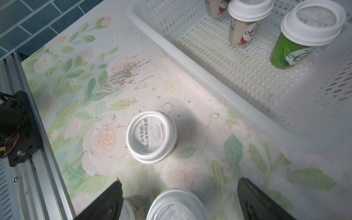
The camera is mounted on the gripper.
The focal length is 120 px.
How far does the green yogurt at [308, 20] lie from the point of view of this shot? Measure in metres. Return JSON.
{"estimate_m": 0.182}
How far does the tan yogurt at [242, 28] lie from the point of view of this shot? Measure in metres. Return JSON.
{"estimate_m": 0.228}
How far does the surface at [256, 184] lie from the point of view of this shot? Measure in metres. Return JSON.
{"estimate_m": 0.193}
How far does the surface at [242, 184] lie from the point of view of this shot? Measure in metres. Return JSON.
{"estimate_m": 0.088}
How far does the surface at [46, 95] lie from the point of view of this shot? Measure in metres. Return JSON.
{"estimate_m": 0.337}
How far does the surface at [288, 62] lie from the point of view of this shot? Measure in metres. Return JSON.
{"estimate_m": 0.222}
